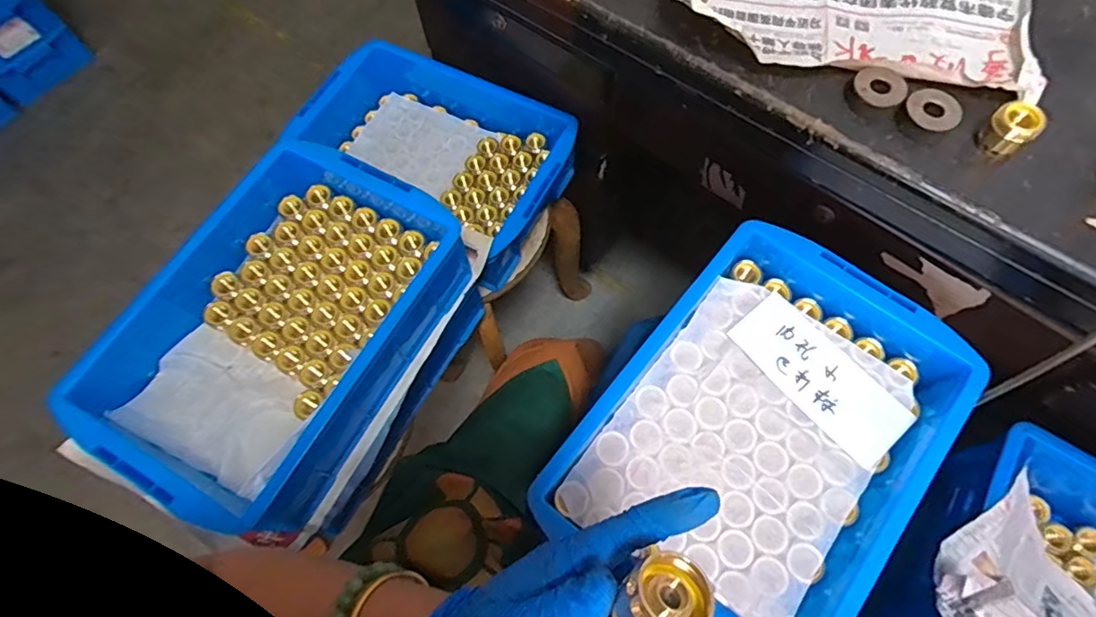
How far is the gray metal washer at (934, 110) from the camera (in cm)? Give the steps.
Edges: (905, 109), (962, 109)
Physical span ≈ 4.5 cm
Apparent span = 962 − 905 = 57 px
Focal length ≈ 560 px
Depth = focal length × physical span / apparent span = 560 × 4.5 / 57 = 44.2 cm
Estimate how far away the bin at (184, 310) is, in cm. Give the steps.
Edges: (384, 180), (151, 500)
Physical span ≈ 41.2 cm
Apparent span = √((384 − 151)² + (500 − 180)²) = 396 px
Depth = focal length × physical span / apparent span = 560 × 41.2 / 396 = 58.3 cm
